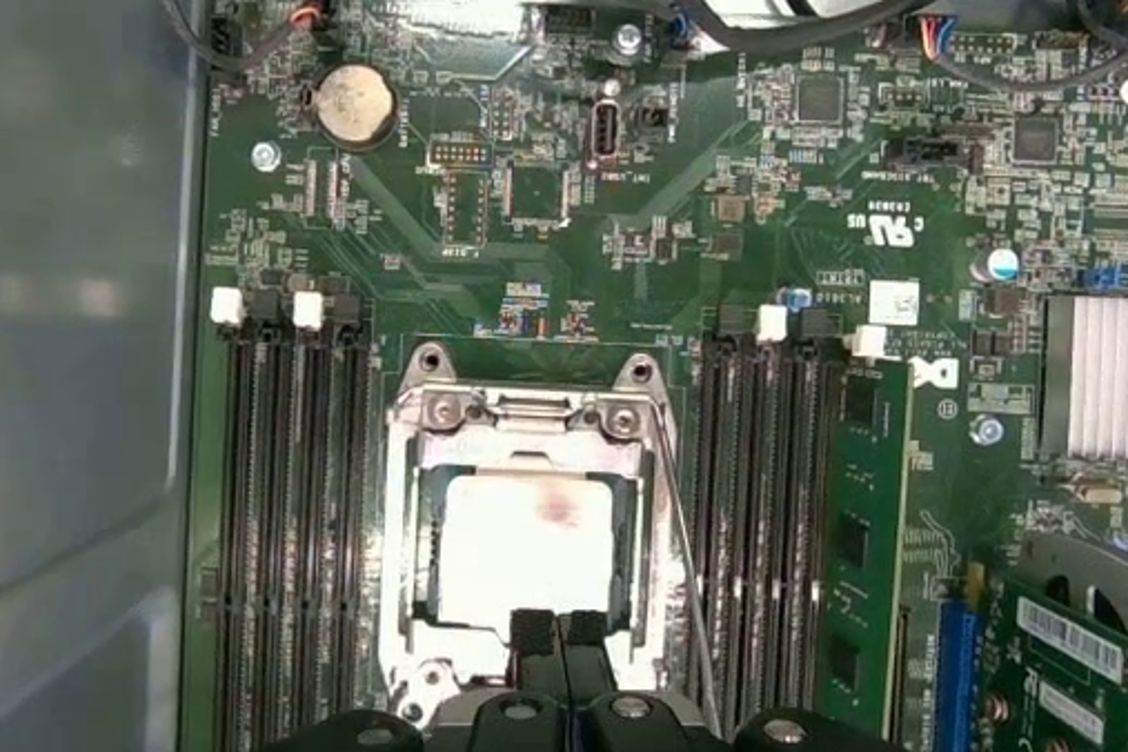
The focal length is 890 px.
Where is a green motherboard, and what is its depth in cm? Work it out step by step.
Position in the image: (833, 232)
Endpoints: (703, 52), (703, 695)
Span in the image = 695 - 52 = 643 px
True span ~ 17.0 cm
Distance from the camera = focal length * true span / span in the image = 890 * 17.0 / 643 = 23.5 cm
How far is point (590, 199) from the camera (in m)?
0.23
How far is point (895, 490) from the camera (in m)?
0.20
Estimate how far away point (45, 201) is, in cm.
16.2
